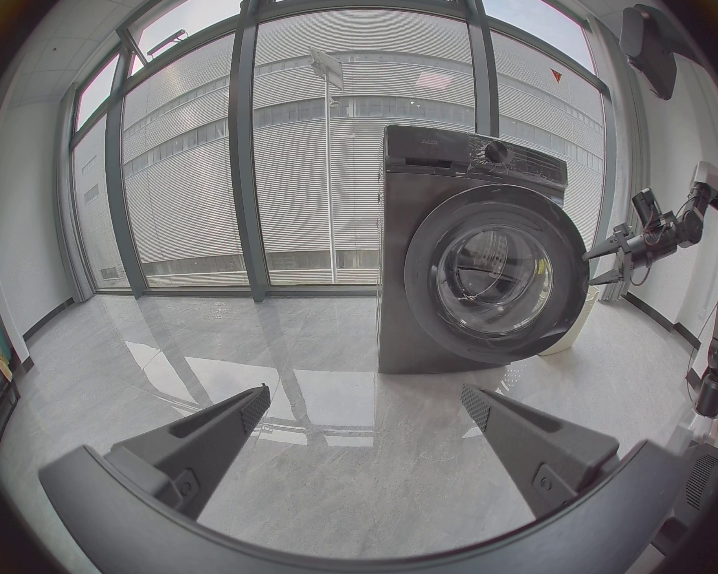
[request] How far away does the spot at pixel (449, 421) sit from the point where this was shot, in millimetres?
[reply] Its depth is about 570 mm.
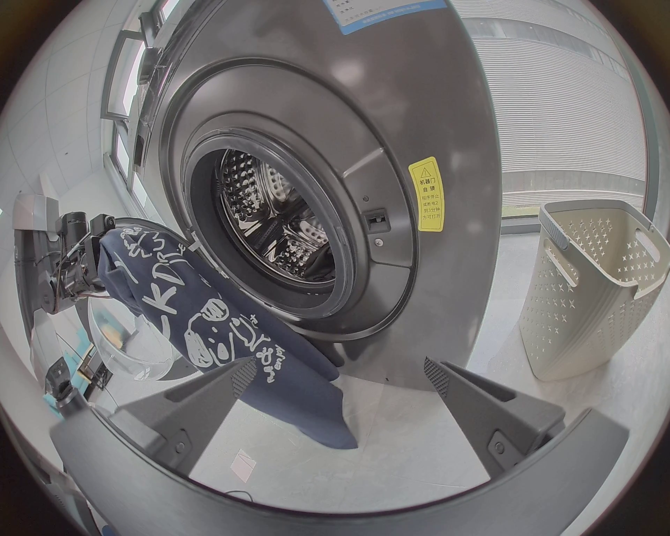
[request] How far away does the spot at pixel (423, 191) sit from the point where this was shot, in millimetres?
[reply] Its depth is about 115 mm.
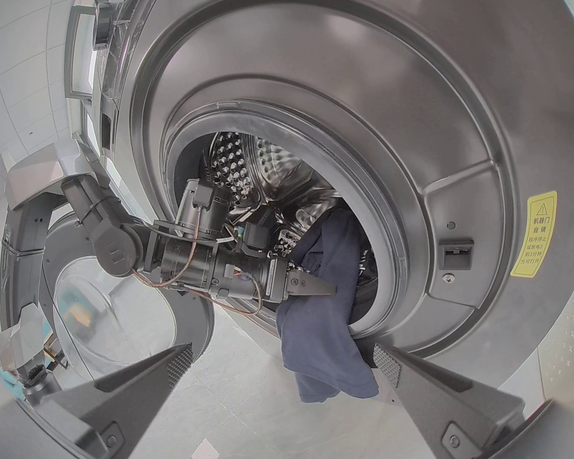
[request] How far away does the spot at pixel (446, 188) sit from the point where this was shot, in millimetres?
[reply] Its depth is about 86 mm.
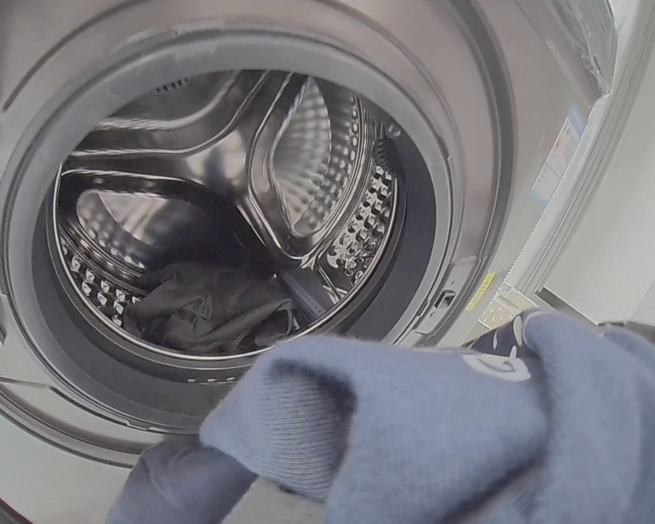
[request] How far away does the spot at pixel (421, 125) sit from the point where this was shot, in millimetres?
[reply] Its depth is about 172 mm.
